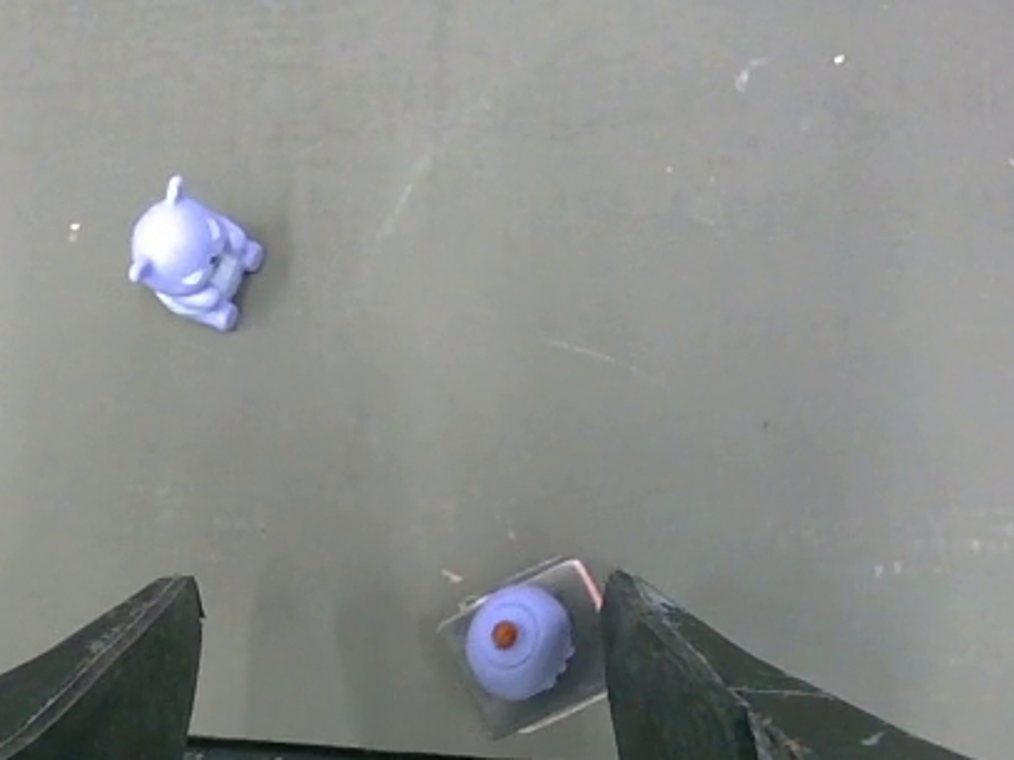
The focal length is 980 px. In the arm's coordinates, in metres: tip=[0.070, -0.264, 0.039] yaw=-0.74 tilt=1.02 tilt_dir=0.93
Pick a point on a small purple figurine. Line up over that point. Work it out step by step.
Small purple figurine: at (195, 255)
Going straight down, the gripper lands at: (423, 602)
Offset right in the image ~ -0.038 m
Offset up in the image ~ 0.061 m
Image right, in the arm's axes = (cos(yaw), sin(yaw)) = (cos(-0.74), sin(-0.74)) = (0.738, -0.674)
Image up, in the arm's axes = (-sin(yaw), cos(yaw)) = (0.674, 0.738)
Move = offset right * image right + offset up * image up = -0.038 * (0.738, -0.674) + 0.061 * (0.674, 0.738) = (0.013, 0.071) m
New position = tip + move = (0.070, -0.264) + (0.013, 0.071) = (0.083, -0.193) m
Distance to move = sqrt(0.013**2 + 0.071**2) = 0.072 m
Lined up to begin with (within 0.02 m)? 0.072 >= 0.02, so no
